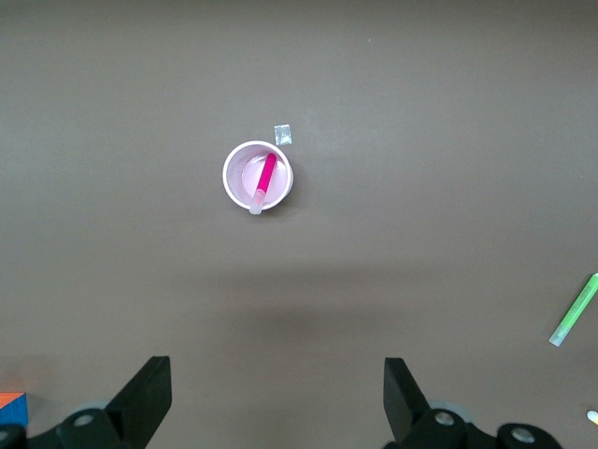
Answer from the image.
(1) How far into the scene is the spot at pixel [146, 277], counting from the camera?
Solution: Approx. 59.1 cm.
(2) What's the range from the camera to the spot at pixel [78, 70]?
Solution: Approx. 56.1 cm.
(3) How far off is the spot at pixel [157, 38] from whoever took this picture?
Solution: Approx. 55.2 cm.
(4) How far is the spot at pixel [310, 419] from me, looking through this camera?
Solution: Approx. 60.5 cm.
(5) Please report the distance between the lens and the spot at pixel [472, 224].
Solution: Approx. 56.3 cm.
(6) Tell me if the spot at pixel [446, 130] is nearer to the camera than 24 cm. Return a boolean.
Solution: False
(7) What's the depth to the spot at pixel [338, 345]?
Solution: Approx. 59.0 cm.
